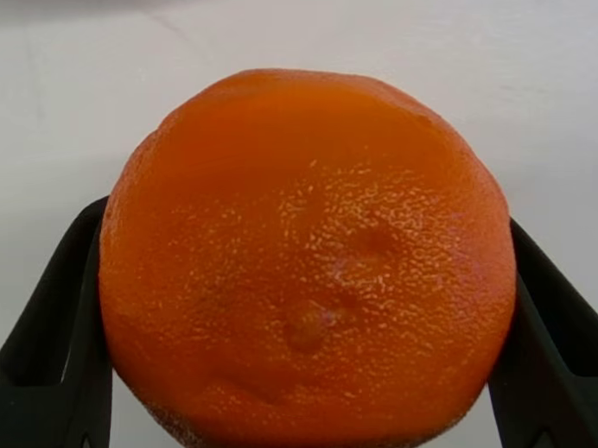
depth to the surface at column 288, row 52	169 millimetres
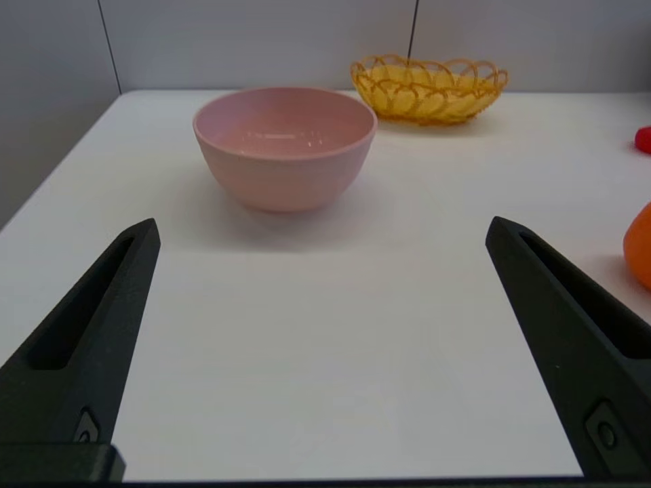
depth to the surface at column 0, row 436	59 millimetres
